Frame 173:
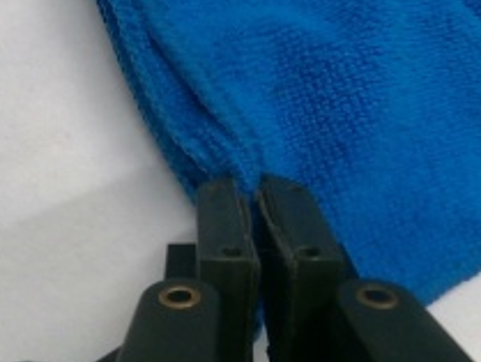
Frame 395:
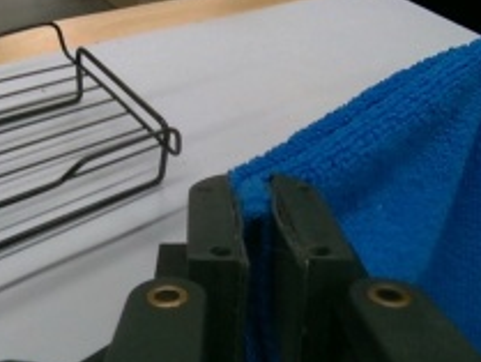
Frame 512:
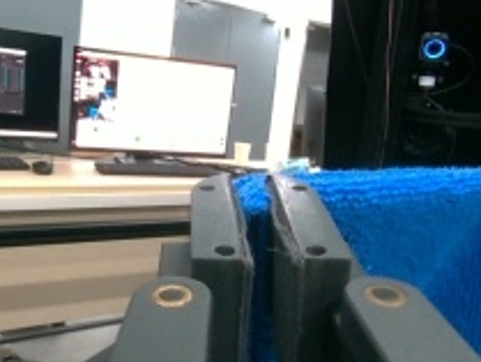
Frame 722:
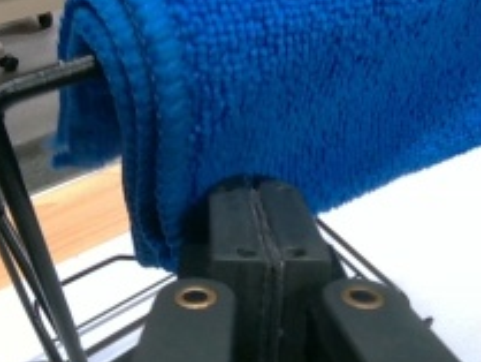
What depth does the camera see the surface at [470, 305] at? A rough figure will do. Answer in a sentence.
In this image, the depth of the surface at [470, 305] is roughly 38 centimeters.
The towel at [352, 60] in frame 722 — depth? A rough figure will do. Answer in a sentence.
From the lens, the towel at [352, 60] in frame 722 is about 12 centimeters away.
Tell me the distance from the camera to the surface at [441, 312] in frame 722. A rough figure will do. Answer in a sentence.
Along the camera's viewing axis, the surface at [441, 312] in frame 722 is 37 centimeters out.
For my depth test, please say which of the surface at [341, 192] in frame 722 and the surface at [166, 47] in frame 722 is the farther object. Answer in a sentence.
Of the surface at [341, 192] in frame 722 and the surface at [166, 47] in frame 722, the more distant from the viewpoint is the surface at [341, 192] in frame 722.
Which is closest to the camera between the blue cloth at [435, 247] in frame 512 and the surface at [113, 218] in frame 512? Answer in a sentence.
Between the surface at [113, 218] in frame 512 and the blue cloth at [435, 247] in frame 512, the nearer to the camera turns out to be the blue cloth at [435, 247] in frame 512.
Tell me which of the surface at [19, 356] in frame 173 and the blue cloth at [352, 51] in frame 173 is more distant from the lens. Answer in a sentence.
Of the surface at [19, 356] in frame 173 and the blue cloth at [352, 51] in frame 173, the more remote from the camera is the blue cloth at [352, 51] in frame 173.
